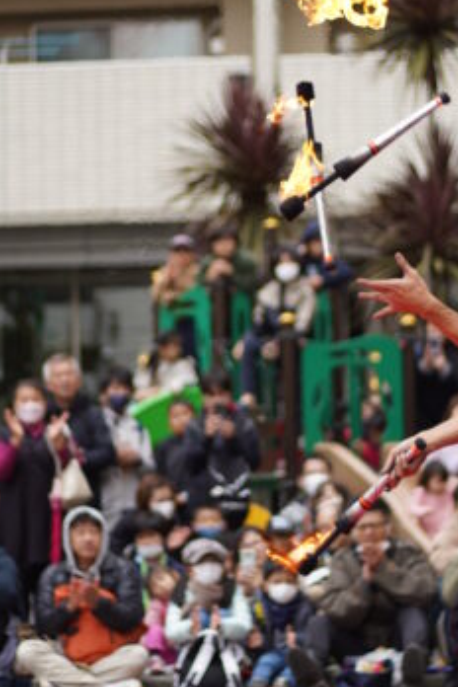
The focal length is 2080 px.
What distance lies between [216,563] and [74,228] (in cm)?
1069

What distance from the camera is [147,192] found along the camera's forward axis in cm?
2114

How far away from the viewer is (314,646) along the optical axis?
10.9 meters

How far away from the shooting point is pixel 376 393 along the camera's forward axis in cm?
1553

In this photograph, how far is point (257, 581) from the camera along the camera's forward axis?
37.3 ft

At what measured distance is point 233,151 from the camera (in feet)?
57.4

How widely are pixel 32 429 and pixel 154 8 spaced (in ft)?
36.9

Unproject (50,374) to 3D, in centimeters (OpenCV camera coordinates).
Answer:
(-103, 18, 1209)

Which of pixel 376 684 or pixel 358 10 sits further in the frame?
pixel 376 684

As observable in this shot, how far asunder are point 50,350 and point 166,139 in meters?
2.79

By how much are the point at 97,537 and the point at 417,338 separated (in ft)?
16.0

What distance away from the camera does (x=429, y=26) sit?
18111 mm

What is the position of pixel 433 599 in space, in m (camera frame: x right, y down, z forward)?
(1.09, 1.37, 11.12)

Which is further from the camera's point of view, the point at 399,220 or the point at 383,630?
the point at 399,220

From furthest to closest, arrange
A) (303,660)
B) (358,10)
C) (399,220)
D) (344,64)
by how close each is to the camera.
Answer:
(344,64), (399,220), (303,660), (358,10)

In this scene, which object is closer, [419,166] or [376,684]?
[376,684]

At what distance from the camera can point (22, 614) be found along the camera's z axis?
37.3ft

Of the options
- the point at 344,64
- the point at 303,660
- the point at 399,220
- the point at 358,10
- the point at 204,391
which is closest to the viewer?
the point at 358,10

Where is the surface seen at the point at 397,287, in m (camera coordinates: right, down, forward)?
(0.41, -0.14, 5.09)

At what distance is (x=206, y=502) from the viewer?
40.9ft

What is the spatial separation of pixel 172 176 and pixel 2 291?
2.76 meters

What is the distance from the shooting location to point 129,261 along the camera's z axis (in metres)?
21.5

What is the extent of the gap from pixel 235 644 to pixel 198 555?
521 millimetres
